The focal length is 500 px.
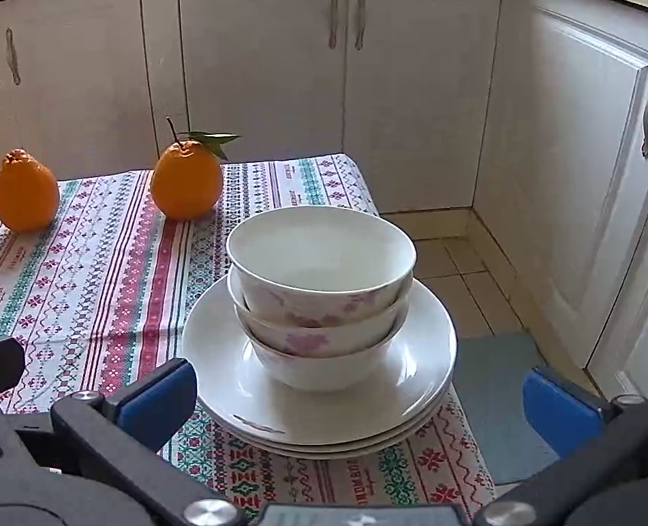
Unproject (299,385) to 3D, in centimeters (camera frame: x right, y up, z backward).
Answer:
(-1.6, -7.6, -30.6)

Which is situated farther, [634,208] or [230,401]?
[634,208]

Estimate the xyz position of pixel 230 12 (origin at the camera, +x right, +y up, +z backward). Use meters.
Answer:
(-0.214, 0.550, -1.015)

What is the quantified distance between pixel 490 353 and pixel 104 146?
1.046 meters

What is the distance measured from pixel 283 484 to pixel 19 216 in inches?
16.19

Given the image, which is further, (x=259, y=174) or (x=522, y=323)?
(x=522, y=323)

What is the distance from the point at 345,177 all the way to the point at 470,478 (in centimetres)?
40.2

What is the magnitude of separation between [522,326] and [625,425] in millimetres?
1164

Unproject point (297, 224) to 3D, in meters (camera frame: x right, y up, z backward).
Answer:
(-0.018, 0.025, -0.334)

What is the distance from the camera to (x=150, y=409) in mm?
111

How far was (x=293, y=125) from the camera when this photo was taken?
1.202 m

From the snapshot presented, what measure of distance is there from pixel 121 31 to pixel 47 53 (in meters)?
0.195

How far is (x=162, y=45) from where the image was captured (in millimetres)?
1036

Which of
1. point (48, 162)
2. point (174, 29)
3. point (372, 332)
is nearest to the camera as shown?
point (372, 332)

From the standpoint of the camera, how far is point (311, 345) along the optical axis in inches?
10.73

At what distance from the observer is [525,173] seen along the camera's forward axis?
42.92 inches

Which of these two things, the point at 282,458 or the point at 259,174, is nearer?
the point at 282,458

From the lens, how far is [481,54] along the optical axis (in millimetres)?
1139

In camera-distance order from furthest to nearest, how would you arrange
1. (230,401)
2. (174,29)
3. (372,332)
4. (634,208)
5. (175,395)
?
(174,29) > (634,208) > (230,401) > (372,332) > (175,395)

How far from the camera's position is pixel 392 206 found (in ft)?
4.549

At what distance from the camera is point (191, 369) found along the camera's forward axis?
5.28 inches

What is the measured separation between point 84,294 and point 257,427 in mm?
241

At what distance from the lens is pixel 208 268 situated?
466 mm
